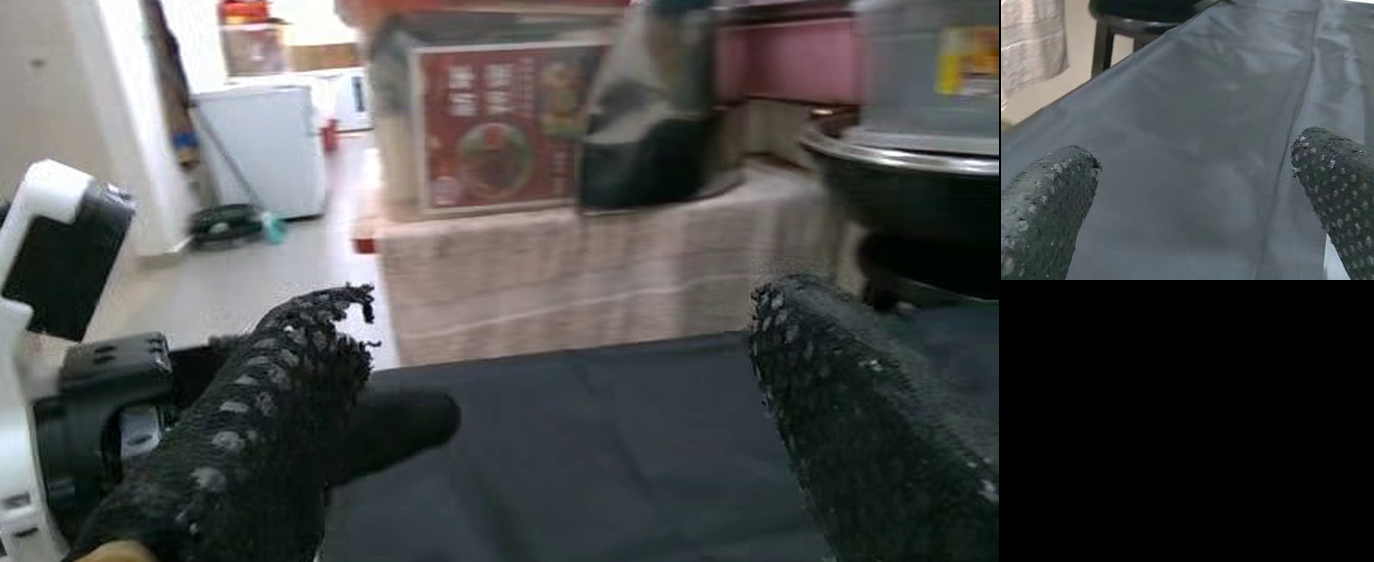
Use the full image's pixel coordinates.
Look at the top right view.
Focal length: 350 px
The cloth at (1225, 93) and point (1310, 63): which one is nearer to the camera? cloth at (1225, 93)
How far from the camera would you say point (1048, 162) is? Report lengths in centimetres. 8.1
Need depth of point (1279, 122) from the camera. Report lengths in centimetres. 28.6
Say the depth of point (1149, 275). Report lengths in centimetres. 16.2
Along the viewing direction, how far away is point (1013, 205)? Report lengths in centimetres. 6.6
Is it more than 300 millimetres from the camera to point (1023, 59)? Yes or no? yes
